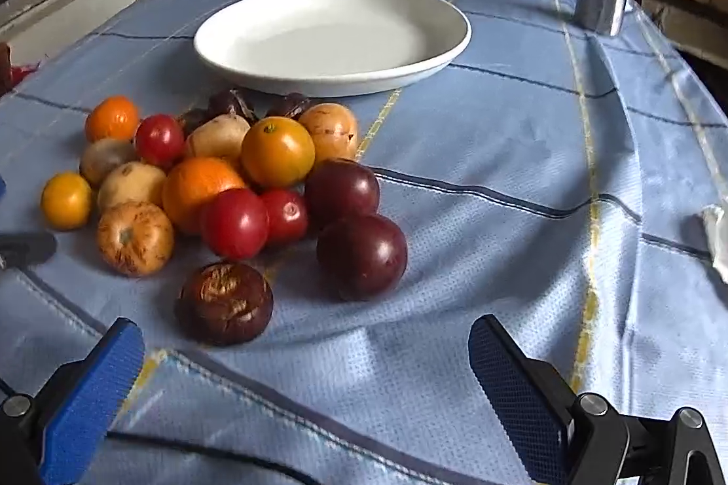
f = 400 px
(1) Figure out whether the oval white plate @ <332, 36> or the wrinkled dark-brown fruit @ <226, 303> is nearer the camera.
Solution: The wrinkled dark-brown fruit.
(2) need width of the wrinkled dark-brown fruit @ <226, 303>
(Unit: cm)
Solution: Best guess: 4.0cm.
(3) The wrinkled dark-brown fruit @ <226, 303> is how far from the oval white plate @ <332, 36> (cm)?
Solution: roughly 31.4cm
